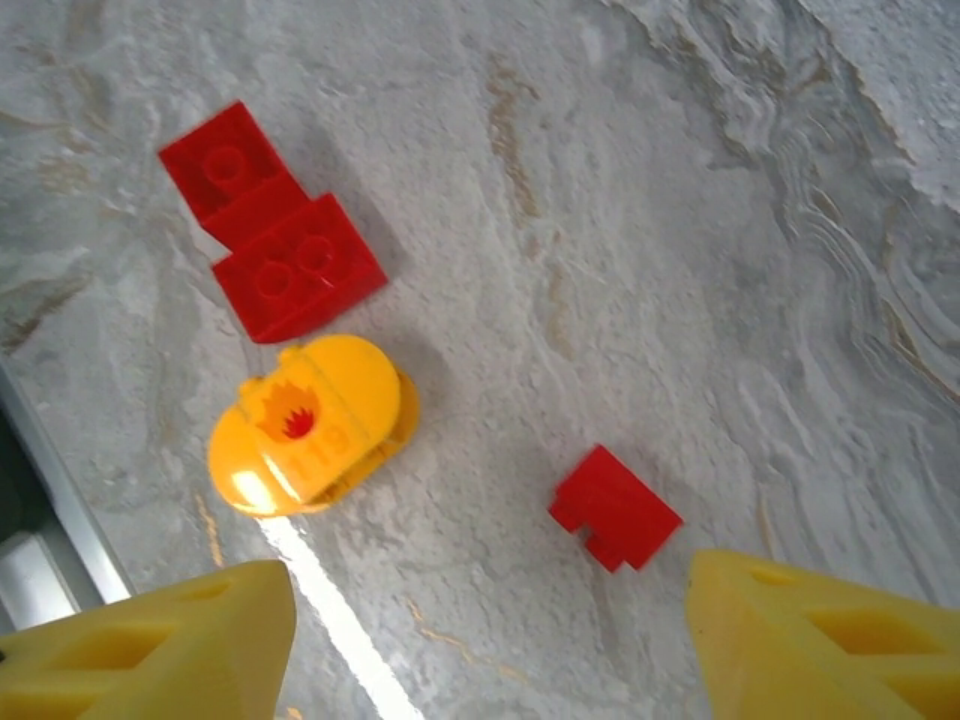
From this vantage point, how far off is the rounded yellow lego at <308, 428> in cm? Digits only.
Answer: 17.2
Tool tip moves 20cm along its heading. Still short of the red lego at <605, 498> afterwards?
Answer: No.
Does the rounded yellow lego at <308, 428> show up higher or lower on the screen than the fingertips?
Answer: Higher.
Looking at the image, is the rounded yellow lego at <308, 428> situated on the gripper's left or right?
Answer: left
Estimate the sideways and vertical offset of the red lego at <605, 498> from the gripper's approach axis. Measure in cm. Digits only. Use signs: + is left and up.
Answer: [-3.4, -3.3]
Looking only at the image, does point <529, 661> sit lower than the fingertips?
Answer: Yes.
